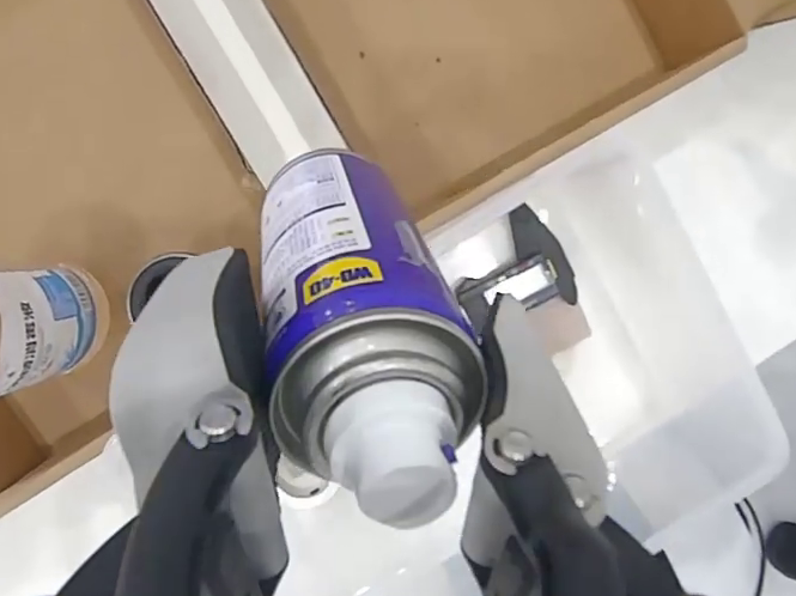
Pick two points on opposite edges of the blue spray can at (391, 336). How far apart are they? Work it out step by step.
True size ≈ 4.1 cm
Opposite edges: (265, 345), (473, 331)
Apparent size = sqrt((473 - 265)^2 + (345 - 331)^2) = 208 px
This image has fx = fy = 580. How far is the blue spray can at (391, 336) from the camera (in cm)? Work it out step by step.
Depth = focal length * true size / apparent size = 580 * 4.1 / 208 = 11.4 cm
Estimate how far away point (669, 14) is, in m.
0.334
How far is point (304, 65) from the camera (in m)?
0.338
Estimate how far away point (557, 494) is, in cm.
8.7
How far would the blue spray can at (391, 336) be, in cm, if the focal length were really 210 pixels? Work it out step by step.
Depth = focal length * true size / apparent size = 210 * 4.1 / 208 = 4.1 cm
